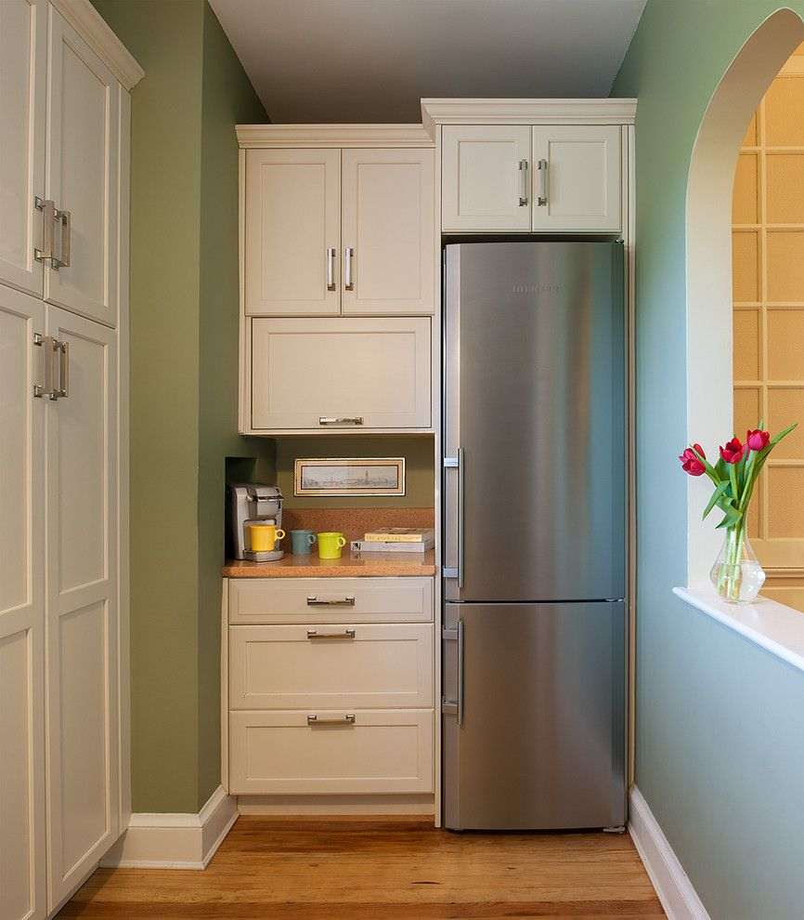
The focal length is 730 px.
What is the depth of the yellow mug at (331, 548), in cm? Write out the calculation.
Opposite edges: (317, 544), (346, 544)
Actual size ≈ 10.8 cm
Size in pixels = 346 - 317 = 29 px
Depth = focal length × actual size / size in pixels = 730 × 10.8 / 29 = 271.9 cm
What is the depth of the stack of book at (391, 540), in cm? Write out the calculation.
Opposite edges: (350, 542), (433, 541)
Actual size ≈ 32.8 cm
Size in pixels = √((433 - 350)² + (542 - 541)²) = 83 px
Depth = focal length × actual size / size in pixels = 730 × 32.8 / 83 = 288.5 cm
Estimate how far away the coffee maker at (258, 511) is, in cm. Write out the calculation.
Opposite edges: (252, 484), (252, 559)
Actual size ≈ 27.9 cm
Size in pixels = 559 - 484 = 75 px
Depth = focal length × actual size / size in pixels = 730 × 27.9 / 75 = 271.6 cm
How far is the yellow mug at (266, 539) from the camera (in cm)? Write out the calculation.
Opposite edges: (249, 536), (284, 536)
Actual size ≈ 13.1 cm
Size in pixels = 284 - 249 = 35 px
Depth = focal length × actual size / size in pixels = 730 × 13.1 / 35 = 273.2 cm
